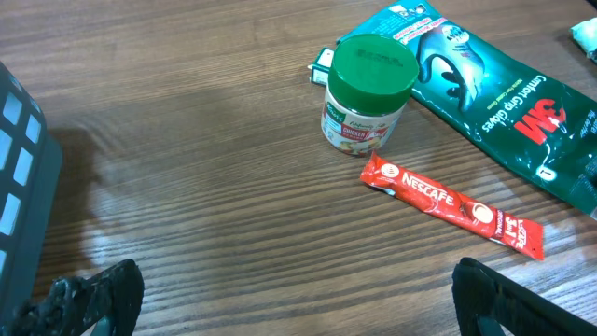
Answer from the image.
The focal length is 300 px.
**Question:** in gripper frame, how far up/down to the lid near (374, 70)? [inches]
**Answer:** up 1.5 in

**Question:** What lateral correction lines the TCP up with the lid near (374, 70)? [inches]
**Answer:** right 2.2 in

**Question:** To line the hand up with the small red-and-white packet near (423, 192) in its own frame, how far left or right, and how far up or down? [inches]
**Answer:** right 4.1 in, down 2.2 in

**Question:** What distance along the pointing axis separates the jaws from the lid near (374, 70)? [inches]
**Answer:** 6.4 in

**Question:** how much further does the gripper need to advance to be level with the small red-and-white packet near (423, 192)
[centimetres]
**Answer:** 14.8 cm

